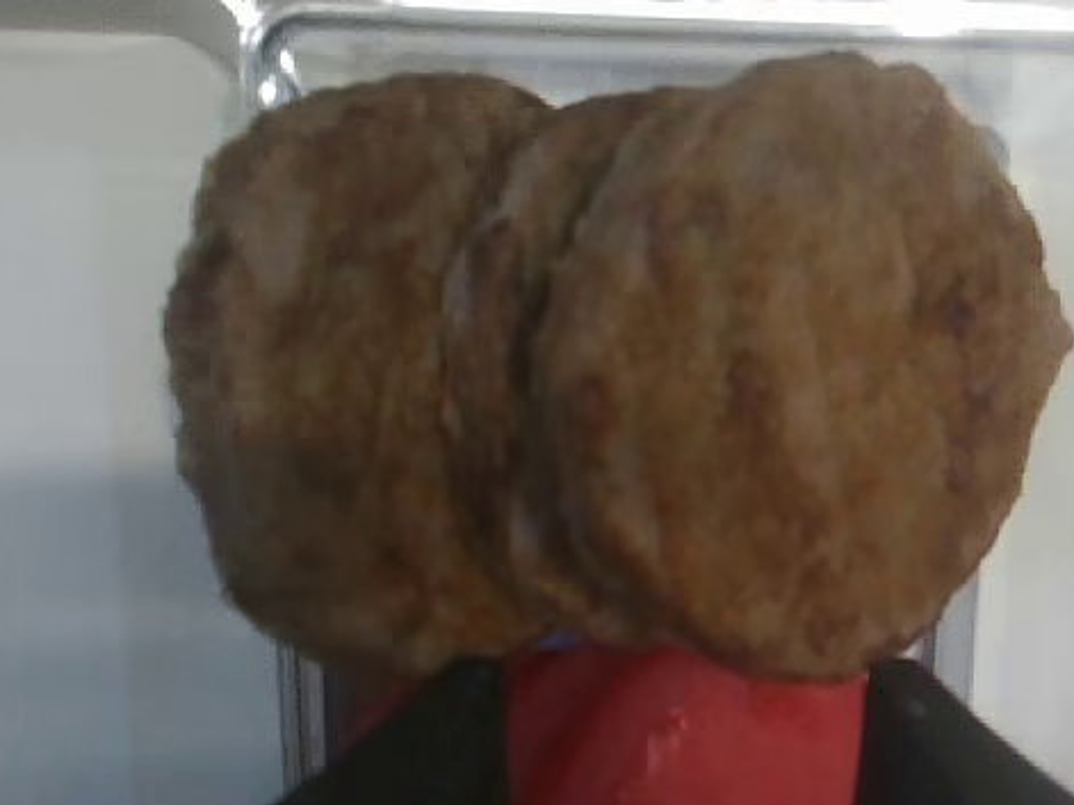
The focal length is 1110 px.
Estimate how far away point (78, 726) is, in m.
0.212
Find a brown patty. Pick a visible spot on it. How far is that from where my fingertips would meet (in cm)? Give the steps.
Where the fingertips would meet: at (686, 740), depth: about 12.2 cm
Brown patty: at (331, 215), depth: about 14.5 cm
Forward = object depth - fingertip depth = 14.5 - 12.2 = 2.3 cm
Right of the fingertips: about -4.6 cm
Down from the fingertips: about -6.4 cm
Total distance = sqrt(forward^2 + right^2 + down^2) = sqrt(2.3^2 + (-4.6)^2 + (-6.4)^2) = 8.2 cm
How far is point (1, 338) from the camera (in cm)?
19.8
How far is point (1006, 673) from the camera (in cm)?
23.5
